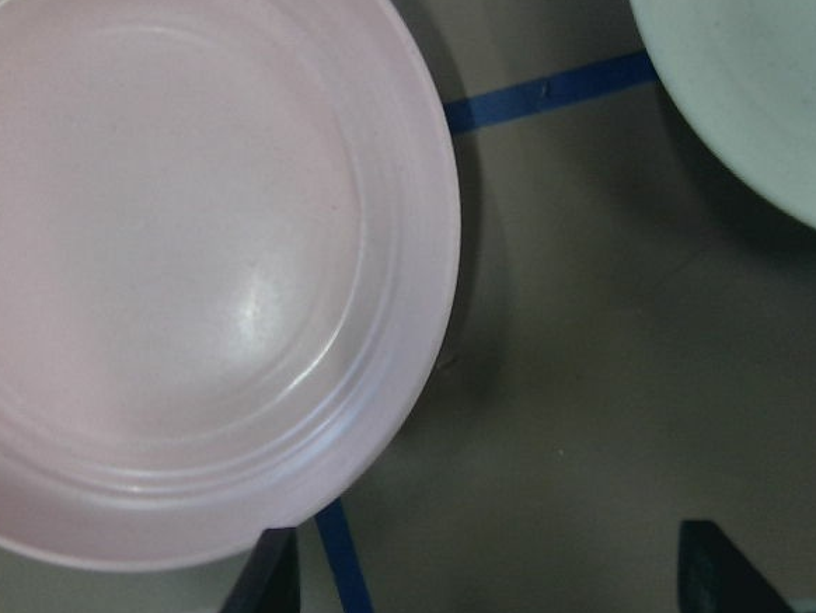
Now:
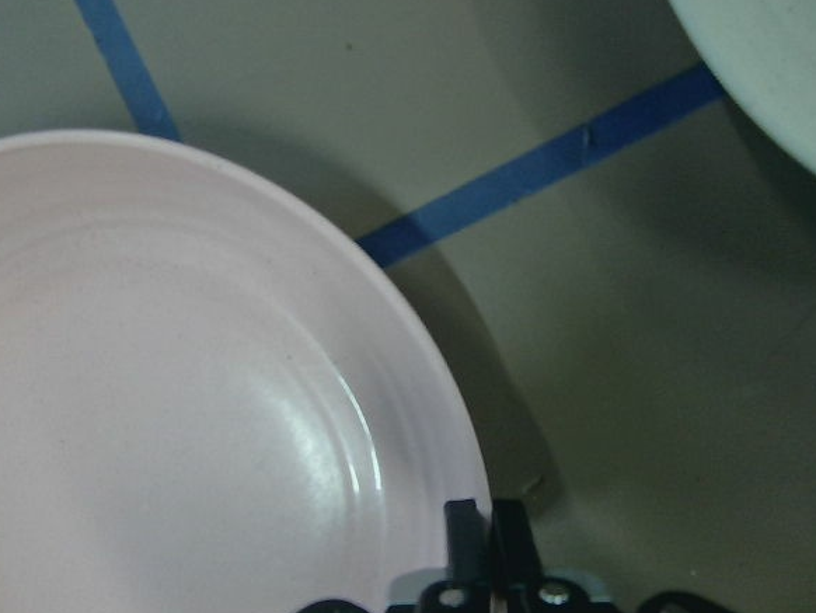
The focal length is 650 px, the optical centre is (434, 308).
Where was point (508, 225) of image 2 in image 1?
[469, 147]
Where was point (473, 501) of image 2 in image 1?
on the gripper
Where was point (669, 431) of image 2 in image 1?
[563, 336]
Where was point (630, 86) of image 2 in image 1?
[585, 55]
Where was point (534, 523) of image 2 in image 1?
[444, 394]
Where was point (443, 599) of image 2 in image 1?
on the gripper
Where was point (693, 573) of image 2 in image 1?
[560, 452]
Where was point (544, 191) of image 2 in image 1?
[503, 125]
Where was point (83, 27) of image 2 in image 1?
out of view
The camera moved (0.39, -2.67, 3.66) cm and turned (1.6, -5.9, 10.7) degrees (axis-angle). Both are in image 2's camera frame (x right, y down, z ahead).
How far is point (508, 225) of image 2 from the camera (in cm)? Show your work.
Match in image 1: (469, 147)
Lens distortion: small
Without the rotation = (469, 147) rotated by (-1.6, 5.9, -10.7) degrees = (507, 155)
Disparity in y = 155 - 225 = -70 px
Pixels from centre = 155 - 308 = -153 px
Depth = (focal length × move down - pixels from centre × move ahead) / disparity = (650 × (-2.67) - (-153) × 3.66) / (-70) = (-1735.5 - (-559.98)) / (-70) = -1175.52 / (-70) = 16.8 cm
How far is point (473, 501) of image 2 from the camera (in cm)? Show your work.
Match in image 1: it moves with the camera, so can't triangulate
Depth ≈ 15.5 cm
